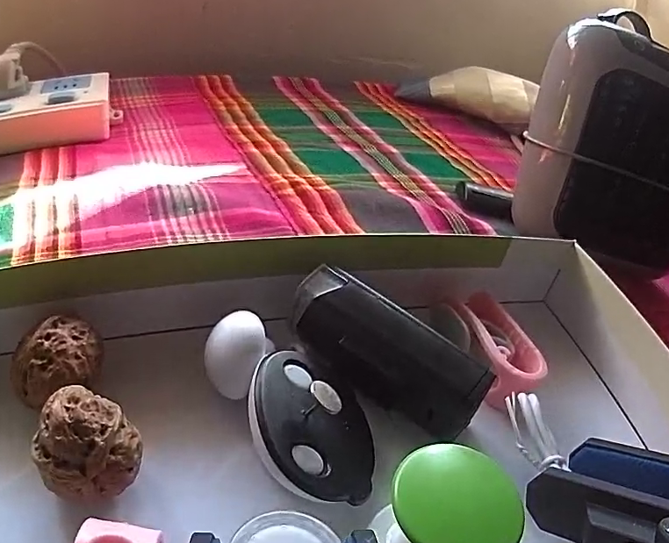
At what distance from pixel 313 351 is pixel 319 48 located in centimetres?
43.3

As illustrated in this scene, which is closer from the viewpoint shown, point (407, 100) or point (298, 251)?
point (298, 251)

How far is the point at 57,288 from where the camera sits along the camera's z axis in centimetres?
14.8

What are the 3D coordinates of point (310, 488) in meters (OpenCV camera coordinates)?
(-0.005, 0.051, 0.121)

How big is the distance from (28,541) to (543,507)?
139 millimetres

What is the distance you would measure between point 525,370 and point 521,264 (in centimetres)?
5.5

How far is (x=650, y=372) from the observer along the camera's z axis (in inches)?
7.12

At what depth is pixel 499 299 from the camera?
0.226 meters

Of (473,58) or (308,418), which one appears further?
(473,58)

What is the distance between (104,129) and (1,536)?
10.14 inches

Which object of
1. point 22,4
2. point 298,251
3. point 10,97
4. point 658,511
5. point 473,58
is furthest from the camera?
point 473,58

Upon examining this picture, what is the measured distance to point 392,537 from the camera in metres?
0.122

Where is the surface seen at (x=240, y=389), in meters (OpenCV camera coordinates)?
(-0.027, 0.034, 0.151)

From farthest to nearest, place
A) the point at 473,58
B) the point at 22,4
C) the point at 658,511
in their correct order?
the point at 473,58 > the point at 22,4 > the point at 658,511

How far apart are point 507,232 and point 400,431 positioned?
6.43 inches

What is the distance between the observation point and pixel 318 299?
164 millimetres

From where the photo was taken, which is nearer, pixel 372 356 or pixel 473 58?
pixel 372 356

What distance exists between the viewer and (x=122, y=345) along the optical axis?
16.4cm

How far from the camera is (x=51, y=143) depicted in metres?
0.291

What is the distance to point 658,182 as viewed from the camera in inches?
9.64

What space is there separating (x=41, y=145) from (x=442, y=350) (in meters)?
0.266

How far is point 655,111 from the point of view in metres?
0.226

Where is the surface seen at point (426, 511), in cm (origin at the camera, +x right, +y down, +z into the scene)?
(2.1, 5.0, 10.7)
